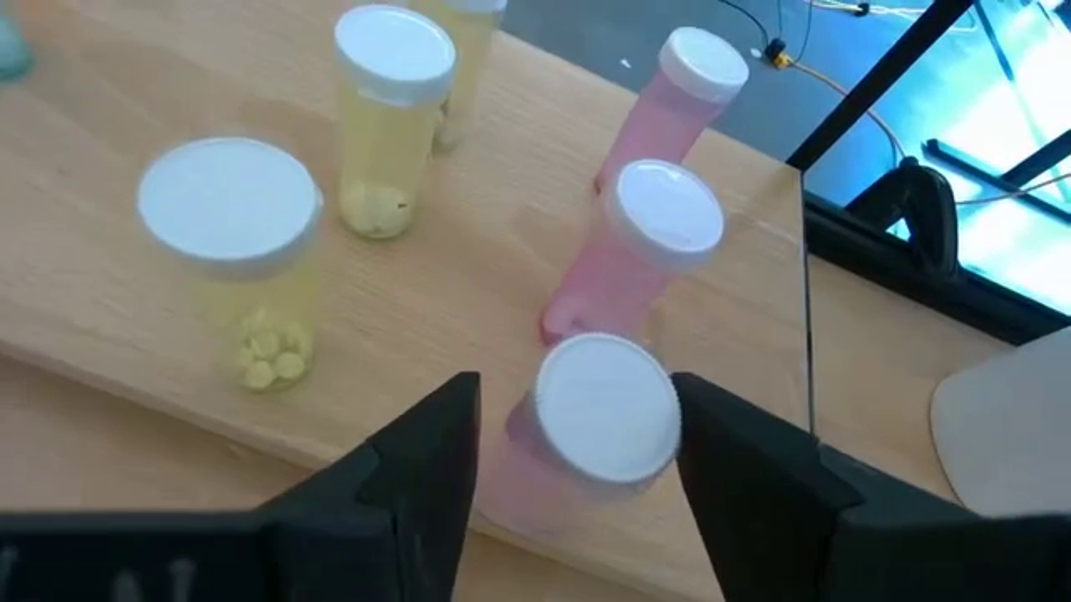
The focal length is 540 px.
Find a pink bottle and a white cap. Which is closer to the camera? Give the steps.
Pink bottle: at (690, 92), depth ≈ 16.5 cm
White cap: at (392, 44), depth ≈ 11.5 cm
Depths: 11.5 < 16.5
Closer: white cap
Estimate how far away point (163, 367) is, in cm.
12.9
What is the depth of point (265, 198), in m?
0.085
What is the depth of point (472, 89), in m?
0.179
